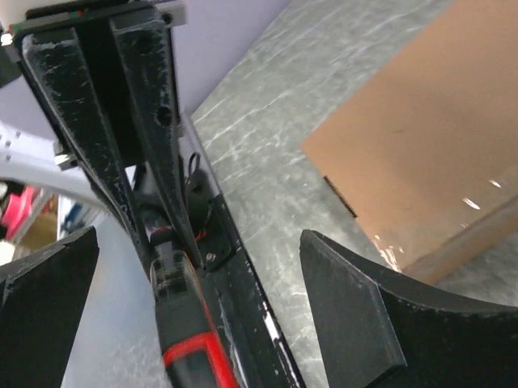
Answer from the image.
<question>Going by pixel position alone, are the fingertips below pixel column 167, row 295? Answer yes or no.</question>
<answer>no</answer>
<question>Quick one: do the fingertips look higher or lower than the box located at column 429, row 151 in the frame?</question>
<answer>lower</answer>
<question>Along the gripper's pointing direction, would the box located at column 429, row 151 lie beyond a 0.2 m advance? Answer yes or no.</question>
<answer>no</answer>
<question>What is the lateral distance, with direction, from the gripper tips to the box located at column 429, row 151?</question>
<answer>right by 0.187 m</answer>
